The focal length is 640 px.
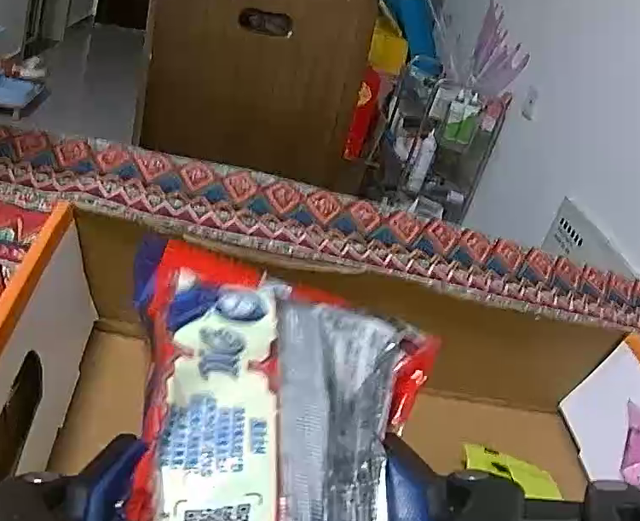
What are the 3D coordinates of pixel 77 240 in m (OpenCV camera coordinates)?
(-0.117, -0.011, 0.293)

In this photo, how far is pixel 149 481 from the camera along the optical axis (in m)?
0.126

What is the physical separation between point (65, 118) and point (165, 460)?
107.44 inches

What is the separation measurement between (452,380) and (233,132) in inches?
30.85

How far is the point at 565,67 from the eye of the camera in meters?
1.646

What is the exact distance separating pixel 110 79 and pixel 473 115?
6.972ft

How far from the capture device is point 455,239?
55.7 centimetres

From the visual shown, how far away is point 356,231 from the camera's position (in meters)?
0.519

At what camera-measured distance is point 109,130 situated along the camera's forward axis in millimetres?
2566

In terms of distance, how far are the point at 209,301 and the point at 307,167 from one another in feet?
3.268

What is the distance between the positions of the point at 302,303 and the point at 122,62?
12.274ft

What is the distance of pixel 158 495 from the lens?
0.123 metres

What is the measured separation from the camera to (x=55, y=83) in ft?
9.566

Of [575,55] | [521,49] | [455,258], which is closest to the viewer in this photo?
[455,258]

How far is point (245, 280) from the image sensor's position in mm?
160

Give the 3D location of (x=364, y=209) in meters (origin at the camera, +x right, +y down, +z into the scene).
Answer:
(0.038, -0.044, 0.548)

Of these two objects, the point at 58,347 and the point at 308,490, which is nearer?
the point at 308,490

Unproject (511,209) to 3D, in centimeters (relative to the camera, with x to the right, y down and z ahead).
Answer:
(56.8, -15.3, 182.3)

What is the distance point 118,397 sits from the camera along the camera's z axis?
0.927 feet

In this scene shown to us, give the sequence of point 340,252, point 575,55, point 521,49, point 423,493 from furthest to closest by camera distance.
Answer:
point 521,49 > point 575,55 > point 340,252 > point 423,493

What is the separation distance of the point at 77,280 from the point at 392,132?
1.818 meters

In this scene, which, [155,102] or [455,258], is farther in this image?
[155,102]

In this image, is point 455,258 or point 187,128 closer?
point 455,258
